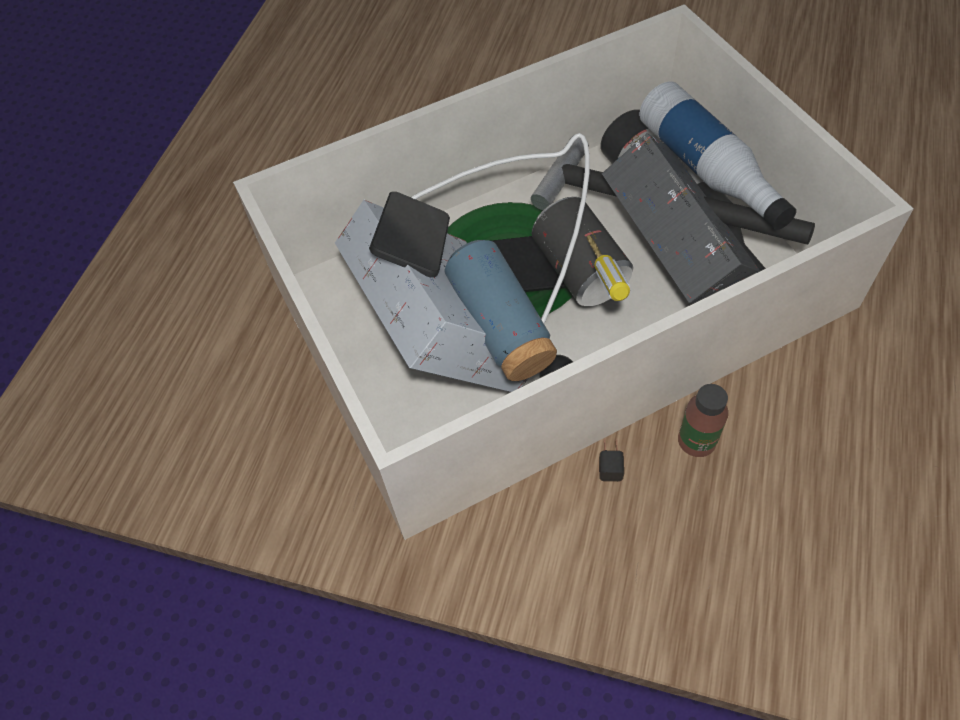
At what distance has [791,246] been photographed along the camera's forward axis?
3.455 ft

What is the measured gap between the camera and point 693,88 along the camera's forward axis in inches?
43.26

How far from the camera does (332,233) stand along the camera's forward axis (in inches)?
41.36

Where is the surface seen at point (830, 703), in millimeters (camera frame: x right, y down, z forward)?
(320, 314, 771)

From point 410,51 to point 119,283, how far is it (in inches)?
22.25

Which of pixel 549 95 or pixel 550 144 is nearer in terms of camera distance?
pixel 549 95

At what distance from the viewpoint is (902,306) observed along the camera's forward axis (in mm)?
1001

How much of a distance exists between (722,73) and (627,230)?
0.719 feet

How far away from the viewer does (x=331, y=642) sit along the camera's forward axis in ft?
4.871

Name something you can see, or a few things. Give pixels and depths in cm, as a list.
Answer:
- charger (611,464): 88.2 cm

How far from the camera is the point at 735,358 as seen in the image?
0.937 meters

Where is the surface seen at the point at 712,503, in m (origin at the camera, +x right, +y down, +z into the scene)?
(0.243, 0.150, 0.881)

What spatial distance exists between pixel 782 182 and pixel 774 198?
124mm

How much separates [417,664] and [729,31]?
1.152 meters

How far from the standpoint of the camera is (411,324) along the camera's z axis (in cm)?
80.6

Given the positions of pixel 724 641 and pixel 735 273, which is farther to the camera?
pixel 735 273

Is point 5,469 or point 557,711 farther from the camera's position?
point 557,711

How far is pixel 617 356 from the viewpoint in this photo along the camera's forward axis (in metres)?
0.790
